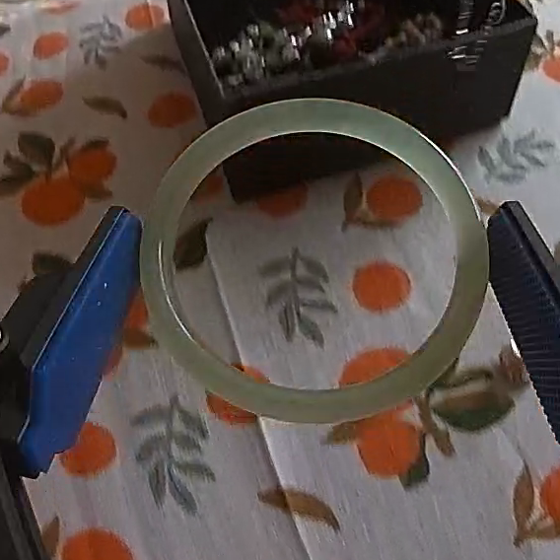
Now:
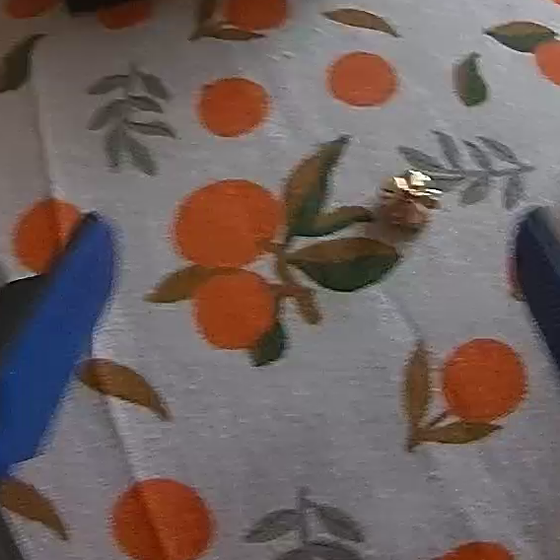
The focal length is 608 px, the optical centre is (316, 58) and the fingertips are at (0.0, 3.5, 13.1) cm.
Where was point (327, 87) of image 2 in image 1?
[455, 267]
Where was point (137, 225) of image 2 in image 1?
[310, 384]
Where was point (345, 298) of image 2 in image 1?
[472, 435]
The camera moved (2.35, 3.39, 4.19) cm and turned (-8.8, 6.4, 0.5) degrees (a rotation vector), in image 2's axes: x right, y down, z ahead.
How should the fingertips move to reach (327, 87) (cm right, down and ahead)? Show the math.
Same point in image 1: (455, 267)
Lens distortion: too large to triangulate
Estimated depth ≈ 17.8 cm
Right of the camera = (x − centre x) × depth ÷ focal length = (327 − 316) × 17.8 ÷ 608 = 0.3 cm
Down from the camera = (y − centre y) × depth ÷ focal length = (87 − 58) × 17.8 ÷ 608 = 0.8 cm
From the fingertips = (right, down, depth) − fingertips = (0.3, 0.8, 17.8) − (0.0, 3.5, 13.1) = (0.3, -2.7, 4.7) cm
Between the fingers? no
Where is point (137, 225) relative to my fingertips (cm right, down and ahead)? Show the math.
Same point in image 1: (310, 384)
Lens distortion: too large to triangulate
Estimated depth ≈ 14.2 cm
Right of the camera ≈ -4.4 cm
Down from the camera ≈ 4.1 cm
From the fingertips = (right, down, depth) − fingertips = (-4.4, 4.1, 14.2) − (0.0, 3.5, 13.1) = (-4.4, 0.6, 1.1) cm
Between the fingers? maybe
